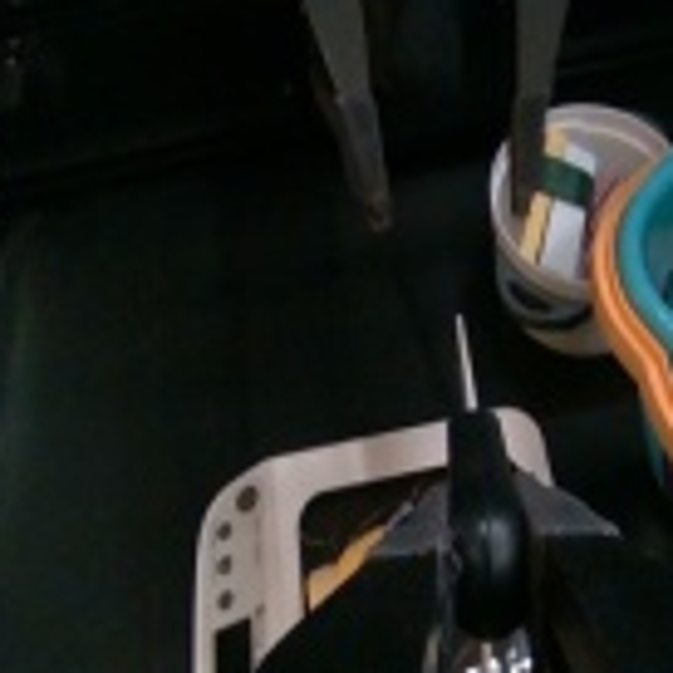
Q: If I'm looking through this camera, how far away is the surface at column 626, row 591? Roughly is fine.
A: approx. 92 mm
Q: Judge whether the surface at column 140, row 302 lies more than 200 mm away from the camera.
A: yes
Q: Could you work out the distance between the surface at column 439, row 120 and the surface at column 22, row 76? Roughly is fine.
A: approx. 342 mm
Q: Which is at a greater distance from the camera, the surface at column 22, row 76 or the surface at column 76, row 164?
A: the surface at column 22, row 76
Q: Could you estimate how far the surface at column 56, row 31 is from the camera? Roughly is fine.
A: approx. 676 mm
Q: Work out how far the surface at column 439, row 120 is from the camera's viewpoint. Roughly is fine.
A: approx. 525 mm
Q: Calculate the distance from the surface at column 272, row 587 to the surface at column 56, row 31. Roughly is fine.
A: approx. 459 mm
